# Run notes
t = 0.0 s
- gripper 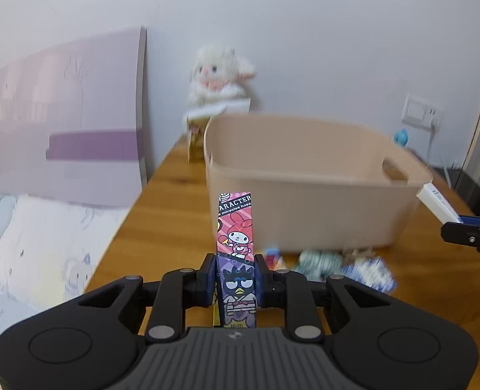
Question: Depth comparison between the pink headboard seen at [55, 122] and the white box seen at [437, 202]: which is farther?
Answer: The pink headboard.

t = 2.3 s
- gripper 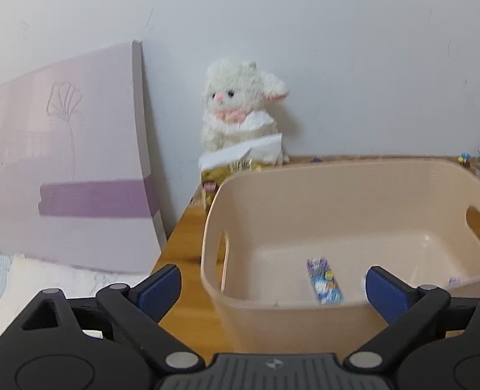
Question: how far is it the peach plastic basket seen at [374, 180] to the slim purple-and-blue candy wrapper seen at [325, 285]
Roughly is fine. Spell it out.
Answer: One hundred forty-three millimetres.

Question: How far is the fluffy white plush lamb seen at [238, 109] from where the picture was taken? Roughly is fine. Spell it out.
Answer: Five hundred forty millimetres.

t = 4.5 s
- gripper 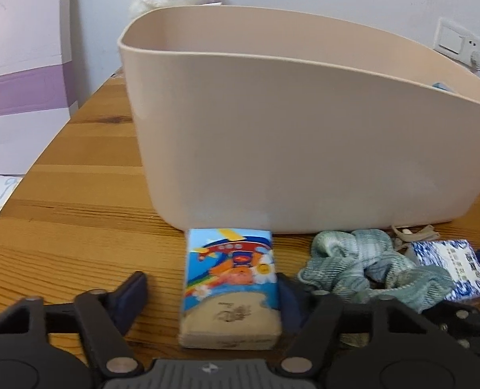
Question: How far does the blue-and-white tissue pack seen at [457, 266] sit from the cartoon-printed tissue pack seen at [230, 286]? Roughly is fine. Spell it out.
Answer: One hundred fifty-six millimetres.

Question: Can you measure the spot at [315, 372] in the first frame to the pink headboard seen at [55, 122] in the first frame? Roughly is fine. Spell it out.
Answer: Eight hundred eighty-two millimetres.

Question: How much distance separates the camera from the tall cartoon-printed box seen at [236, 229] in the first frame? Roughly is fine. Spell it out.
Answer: One hundred fifty-two millimetres.

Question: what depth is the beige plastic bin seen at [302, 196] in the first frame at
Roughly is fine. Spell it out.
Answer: Two hundred thirty-seven millimetres.

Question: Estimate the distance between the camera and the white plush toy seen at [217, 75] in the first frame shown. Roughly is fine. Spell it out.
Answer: Five hundred thirty-seven millimetres.

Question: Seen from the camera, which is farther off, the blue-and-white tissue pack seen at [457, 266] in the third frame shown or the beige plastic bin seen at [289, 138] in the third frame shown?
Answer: The blue-and-white tissue pack.

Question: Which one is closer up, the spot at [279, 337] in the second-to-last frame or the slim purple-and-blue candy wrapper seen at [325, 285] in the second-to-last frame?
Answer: The spot at [279, 337] in the second-to-last frame.

